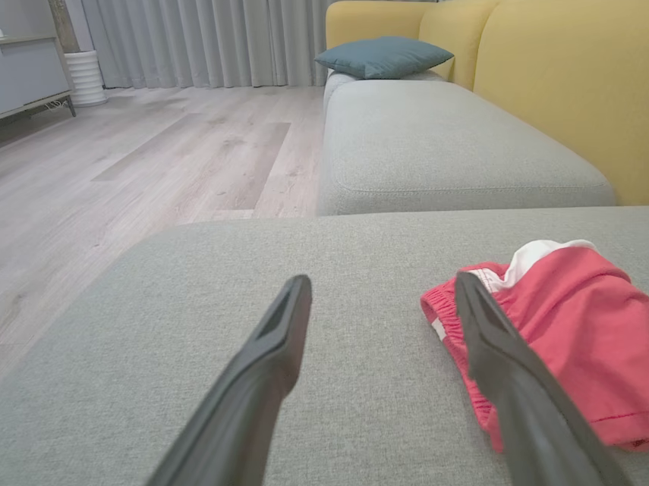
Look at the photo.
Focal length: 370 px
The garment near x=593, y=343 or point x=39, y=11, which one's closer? The garment near x=593, y=343
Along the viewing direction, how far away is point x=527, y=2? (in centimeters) About 109.5 cm
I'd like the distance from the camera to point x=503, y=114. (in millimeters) About 989 mm
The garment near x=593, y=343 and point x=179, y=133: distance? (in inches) About 92.8 in
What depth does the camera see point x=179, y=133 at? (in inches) About 88.1 in
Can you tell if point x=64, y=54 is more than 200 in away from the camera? No
